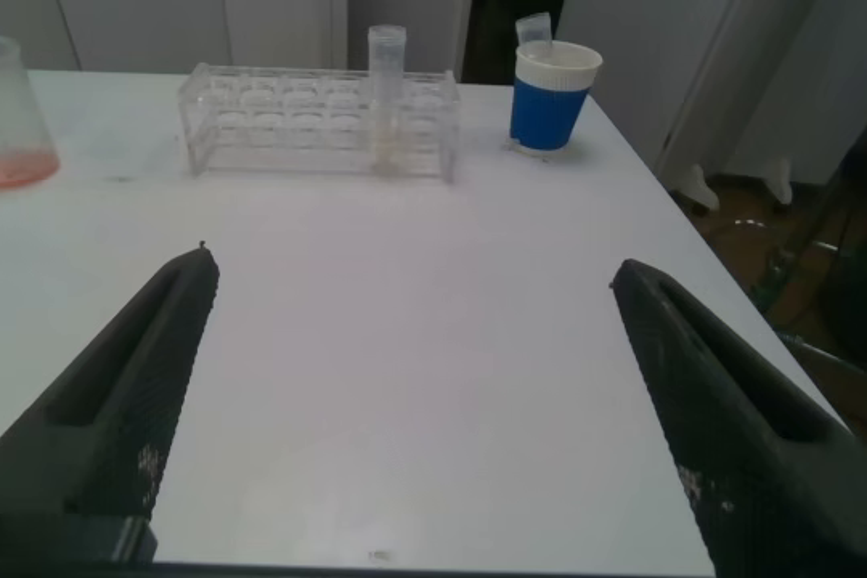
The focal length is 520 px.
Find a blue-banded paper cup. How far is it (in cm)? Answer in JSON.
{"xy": [556, 74], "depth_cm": 45.8}
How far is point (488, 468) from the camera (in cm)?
26.8
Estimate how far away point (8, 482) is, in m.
0.066
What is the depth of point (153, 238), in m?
0.403
